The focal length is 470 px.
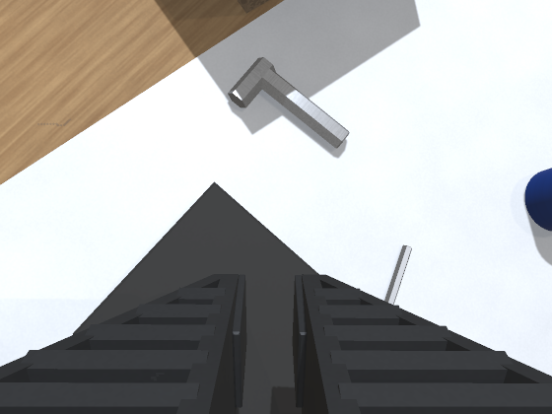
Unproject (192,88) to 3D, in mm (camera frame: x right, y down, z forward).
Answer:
(-28, -40, 158)

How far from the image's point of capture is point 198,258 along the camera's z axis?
5.04 inches

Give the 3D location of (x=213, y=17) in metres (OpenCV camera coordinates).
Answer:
(-0.022, -0.066, 0.164)

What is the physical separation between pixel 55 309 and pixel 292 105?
0.320ft

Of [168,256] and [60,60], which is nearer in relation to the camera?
[168,256]

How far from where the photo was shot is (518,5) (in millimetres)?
181

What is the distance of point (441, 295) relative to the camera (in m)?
0.159

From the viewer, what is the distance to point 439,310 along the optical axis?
15.8 centimetres

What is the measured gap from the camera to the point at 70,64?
15.4 cm

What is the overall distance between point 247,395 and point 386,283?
0.199 feet

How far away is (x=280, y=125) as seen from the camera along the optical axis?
0.160 m

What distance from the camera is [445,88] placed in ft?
0.561

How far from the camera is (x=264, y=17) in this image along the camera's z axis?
165 millimetres

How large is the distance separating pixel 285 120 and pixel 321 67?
0.024 meters

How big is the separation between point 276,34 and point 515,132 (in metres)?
0.094

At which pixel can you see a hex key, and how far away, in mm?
(288,99), 155 mm

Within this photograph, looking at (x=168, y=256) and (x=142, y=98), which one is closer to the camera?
(x=168, y=256)
